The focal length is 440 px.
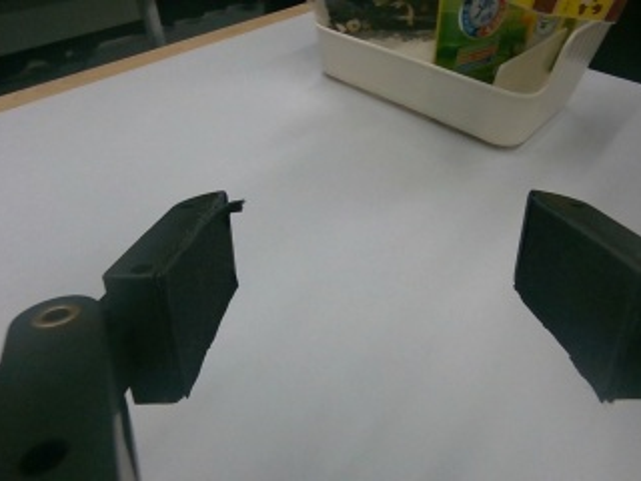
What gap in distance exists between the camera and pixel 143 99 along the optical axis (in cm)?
39.8

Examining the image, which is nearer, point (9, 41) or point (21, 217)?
point (21, 217)

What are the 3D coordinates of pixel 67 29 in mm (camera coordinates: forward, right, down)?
(1541, -866, -726)

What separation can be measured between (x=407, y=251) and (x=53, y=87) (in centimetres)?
38.5

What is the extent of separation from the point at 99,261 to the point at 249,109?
0.633 ft

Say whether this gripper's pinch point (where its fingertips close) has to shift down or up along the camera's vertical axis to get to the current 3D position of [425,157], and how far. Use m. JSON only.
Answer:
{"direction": "up", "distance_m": 0.061}

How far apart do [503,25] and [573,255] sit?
320 mm

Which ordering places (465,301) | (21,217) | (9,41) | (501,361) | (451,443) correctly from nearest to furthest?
(451,443), (501,361), (465,301), (21,217), (9,41)

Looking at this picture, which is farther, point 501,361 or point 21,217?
point 21,217

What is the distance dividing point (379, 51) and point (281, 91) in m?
0.101

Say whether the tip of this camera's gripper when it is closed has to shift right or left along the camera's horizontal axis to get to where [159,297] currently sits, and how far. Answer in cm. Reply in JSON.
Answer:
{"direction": "left", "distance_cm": 3.5}

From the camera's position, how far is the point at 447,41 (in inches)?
12.83

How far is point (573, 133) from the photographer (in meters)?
0.368

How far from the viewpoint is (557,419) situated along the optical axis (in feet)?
0.622

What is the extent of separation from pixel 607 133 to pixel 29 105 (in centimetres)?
50.7

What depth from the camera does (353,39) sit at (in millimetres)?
376

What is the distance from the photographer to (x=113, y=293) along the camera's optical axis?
0.212 ft

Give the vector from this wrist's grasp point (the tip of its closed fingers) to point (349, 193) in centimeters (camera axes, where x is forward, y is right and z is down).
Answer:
(19.8, 0.9, -2.9)

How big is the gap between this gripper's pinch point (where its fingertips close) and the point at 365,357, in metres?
0.124

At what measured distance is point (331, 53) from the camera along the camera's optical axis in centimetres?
40.5

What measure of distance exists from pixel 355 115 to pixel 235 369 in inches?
10.01

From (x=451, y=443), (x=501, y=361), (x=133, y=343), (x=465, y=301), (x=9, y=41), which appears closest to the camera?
(x=133, y=343)

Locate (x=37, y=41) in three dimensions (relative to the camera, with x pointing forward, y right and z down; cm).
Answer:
(149.4, -93.5, -66.1)

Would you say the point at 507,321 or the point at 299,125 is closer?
the point at 507,321

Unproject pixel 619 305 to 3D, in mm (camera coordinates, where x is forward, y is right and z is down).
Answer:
(63, 46, 10)

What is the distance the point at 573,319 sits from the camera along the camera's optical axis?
7.4 centimetres

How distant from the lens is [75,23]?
5.090 feet
